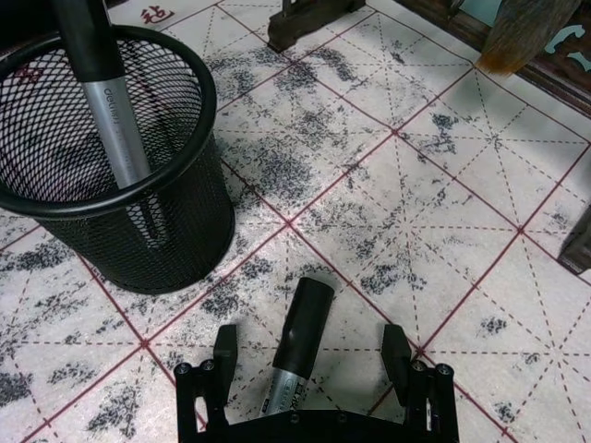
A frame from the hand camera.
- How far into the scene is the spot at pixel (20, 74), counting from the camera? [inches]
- about 6.0 in
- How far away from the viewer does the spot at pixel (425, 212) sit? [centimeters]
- about 22.1 cm
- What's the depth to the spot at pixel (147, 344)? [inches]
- about 7.2 in
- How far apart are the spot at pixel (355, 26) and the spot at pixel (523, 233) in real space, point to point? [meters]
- about 0.209 m
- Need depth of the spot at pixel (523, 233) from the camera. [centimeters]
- about 21.7 cm
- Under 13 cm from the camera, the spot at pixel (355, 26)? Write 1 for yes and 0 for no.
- 0
